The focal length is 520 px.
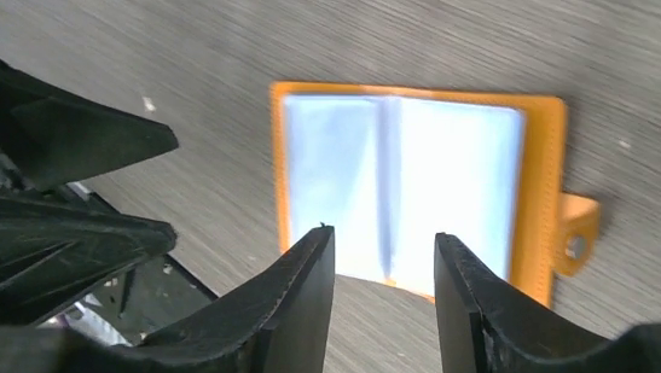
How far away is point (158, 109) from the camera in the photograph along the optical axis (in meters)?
0.369

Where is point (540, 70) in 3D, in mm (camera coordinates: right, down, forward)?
(87, -48, 208)

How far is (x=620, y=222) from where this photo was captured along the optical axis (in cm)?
20.1

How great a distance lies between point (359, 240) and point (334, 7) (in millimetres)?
119

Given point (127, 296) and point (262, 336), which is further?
point (127, 296)

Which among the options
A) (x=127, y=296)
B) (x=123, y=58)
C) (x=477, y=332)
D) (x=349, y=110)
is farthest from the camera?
(x=127, y=296)

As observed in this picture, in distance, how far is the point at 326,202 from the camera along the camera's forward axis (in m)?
0.279

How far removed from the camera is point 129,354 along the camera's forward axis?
44mm

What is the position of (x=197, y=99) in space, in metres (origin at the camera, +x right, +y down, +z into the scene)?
(-0.083, -0.055, 0.343)

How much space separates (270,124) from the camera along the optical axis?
30.9 cm

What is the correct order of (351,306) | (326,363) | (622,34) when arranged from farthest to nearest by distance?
(326,363) > (351,306) > (622,34)

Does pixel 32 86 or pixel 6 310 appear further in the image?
pixel 32 86

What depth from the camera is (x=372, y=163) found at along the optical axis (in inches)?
10.06

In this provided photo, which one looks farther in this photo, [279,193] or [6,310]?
[279,193]

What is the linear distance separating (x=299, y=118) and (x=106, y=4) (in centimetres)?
19.3

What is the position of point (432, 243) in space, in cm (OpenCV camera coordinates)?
(4.8, 2.7, 24.3)

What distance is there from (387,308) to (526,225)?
9.8 cm

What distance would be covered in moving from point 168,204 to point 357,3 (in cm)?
21.0

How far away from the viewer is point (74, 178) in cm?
29.1

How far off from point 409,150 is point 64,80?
31.9 centimetres

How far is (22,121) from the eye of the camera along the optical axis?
26.7 cm

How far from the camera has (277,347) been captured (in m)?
0.082

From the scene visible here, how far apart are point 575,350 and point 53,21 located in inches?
18.10
